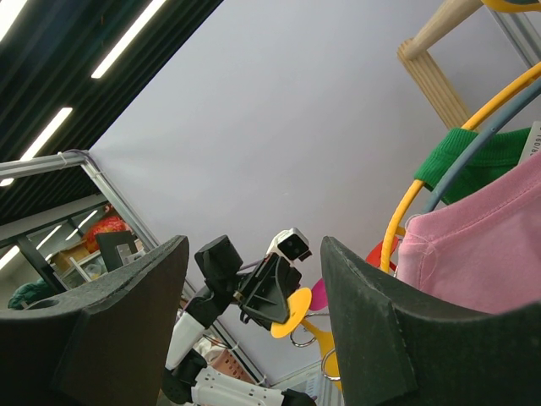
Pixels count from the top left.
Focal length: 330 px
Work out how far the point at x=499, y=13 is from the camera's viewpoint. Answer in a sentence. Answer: Judging by eye, the point at x=499, y=13 is 25.6 in from the camera.
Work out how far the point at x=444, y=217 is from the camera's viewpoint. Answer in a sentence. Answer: Judging by eye, the point at x=444, y=217 is 8.2 in from the camera.
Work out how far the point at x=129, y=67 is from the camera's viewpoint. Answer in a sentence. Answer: Judging by eye, the point at x=129, y=67 is 117.8 in from the camera.
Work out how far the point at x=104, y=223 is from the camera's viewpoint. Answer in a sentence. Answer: Judging by eye, the point at x=104, y=223 is 170.9 in from the camera.
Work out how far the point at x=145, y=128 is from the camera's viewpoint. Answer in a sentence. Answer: Judging by eye, the point at x=145, y=128 is 36.3 in from the camera.
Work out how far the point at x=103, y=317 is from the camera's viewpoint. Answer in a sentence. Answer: Judging by eye, the point at x=103, y=317 is 2.9 in from the camera.
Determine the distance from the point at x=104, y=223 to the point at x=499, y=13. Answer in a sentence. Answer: distance from the point at x=104, y=223 to the point at x=499, y=13 is roughly 180.5 in
